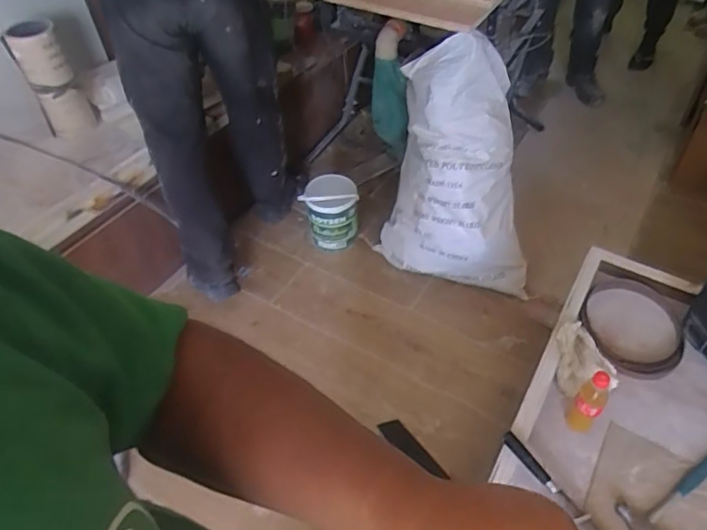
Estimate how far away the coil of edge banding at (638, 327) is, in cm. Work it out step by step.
Edges: (581, 322), (682, 322)
Actual size ≈ 23.5 cm
Apparent size = 682 − 581 = 101 px
Focal length ≈ 540 px
Distance from the camera = focal length × actual size / apparent size = 540 × 23.5 / 101 = 125.6 cm
